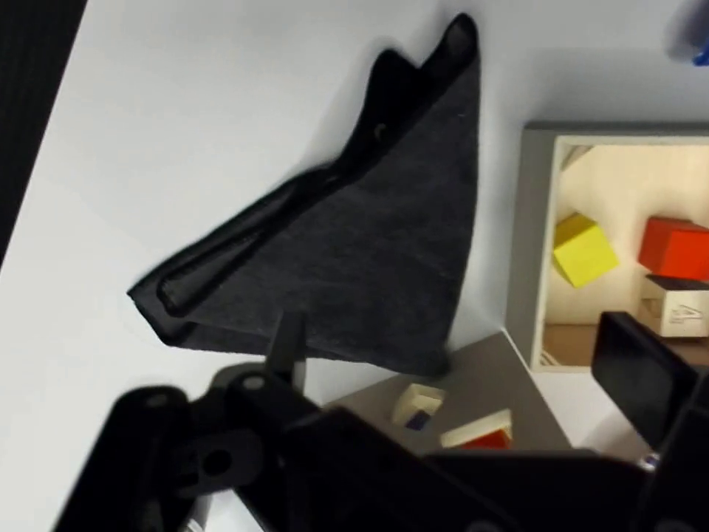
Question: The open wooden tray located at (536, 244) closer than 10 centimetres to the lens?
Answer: No.

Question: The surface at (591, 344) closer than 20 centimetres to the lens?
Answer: No.

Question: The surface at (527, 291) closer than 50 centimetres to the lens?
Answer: Yes.

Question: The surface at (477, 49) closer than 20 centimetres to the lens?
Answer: No.

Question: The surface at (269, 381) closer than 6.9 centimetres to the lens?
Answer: No.

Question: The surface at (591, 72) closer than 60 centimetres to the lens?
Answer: Yes.

